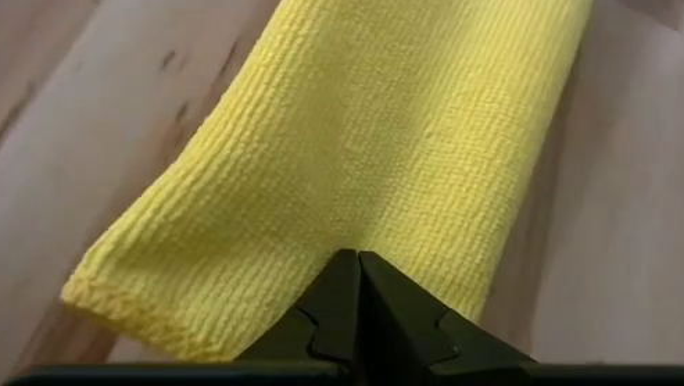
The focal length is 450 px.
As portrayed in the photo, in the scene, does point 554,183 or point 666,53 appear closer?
point 554,183

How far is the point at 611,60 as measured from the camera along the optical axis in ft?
0.499

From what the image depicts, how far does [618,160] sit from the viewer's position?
0.142m

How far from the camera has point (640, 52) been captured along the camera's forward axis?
157mm

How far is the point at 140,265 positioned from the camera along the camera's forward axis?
0.285 ft

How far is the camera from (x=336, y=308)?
0.073 m

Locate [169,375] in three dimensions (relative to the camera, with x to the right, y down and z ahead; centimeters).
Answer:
(-1.3, 1.4, 3.4)

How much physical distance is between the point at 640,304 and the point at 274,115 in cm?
11.5

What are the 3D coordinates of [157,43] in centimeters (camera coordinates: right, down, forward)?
(-4.8, -3.8, 11.4)

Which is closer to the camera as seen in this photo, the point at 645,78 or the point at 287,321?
the point at 287,321

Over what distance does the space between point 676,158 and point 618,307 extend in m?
0.056

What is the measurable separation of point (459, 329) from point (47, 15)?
119mm

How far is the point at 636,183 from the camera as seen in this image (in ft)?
0.462

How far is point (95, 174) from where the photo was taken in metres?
0.101

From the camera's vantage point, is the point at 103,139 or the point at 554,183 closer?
the point at 103,139

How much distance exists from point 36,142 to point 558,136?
0.462 feet

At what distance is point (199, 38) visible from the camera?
0.117m

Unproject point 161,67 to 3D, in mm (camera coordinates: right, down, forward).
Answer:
(-46, -32, 112)

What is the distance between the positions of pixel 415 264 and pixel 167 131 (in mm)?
68

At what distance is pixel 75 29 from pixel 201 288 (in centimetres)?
7.4

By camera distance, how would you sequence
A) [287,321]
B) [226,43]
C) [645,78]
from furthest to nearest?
[645,78] > [226,43] > [287,321]

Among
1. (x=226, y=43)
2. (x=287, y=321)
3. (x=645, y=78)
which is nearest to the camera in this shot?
(x=287, y=321)

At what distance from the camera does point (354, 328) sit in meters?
0.068
